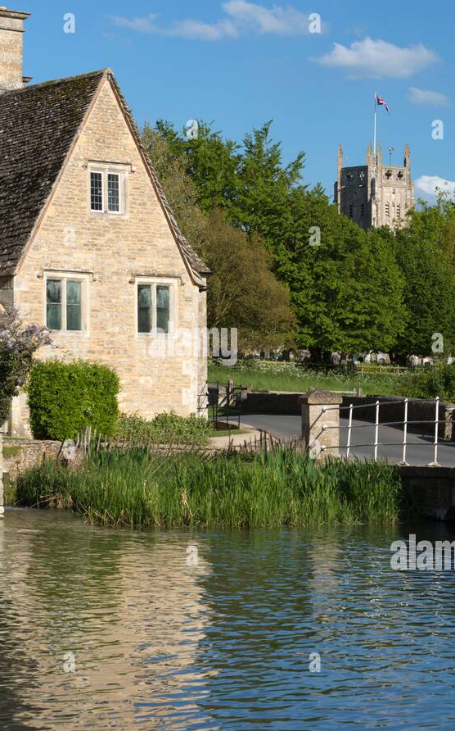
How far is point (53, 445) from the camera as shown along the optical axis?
36.4 metres

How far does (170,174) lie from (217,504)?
46.7 meters

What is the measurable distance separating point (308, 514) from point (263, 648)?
12.6 metres

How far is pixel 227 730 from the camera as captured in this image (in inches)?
485

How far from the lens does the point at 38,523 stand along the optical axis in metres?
28.7

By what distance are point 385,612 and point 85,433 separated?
19198 millimetres

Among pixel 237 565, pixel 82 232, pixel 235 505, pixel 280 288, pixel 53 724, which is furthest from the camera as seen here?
pixel 280 288

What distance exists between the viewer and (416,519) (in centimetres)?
3030

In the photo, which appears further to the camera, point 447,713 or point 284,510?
point 284,510

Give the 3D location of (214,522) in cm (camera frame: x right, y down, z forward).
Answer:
(-25, 306, 2798)

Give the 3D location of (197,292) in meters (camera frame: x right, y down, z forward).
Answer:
(-0.90, -2.19, 43.39)

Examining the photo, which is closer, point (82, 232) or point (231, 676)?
point (231, 676)

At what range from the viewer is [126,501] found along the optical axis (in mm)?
28275

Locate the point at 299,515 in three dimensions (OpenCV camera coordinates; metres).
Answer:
(1.42, 2.99, 28.57)

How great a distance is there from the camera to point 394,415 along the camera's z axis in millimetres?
51767

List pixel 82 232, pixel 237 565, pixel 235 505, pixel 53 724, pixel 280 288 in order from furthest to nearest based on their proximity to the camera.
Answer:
pixel 280 288 → pixel 82 232 → pixel 235 505 → pixel 237 565 → pixel 53 724

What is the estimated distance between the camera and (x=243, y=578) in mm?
21305

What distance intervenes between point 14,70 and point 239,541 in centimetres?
2465

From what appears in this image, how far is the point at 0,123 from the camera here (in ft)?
147

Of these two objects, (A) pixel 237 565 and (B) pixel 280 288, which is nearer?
(A) pixel 237 565

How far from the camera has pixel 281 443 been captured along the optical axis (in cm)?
3361

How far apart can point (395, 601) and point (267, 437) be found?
680 inches

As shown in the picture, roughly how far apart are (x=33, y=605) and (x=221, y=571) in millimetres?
3936
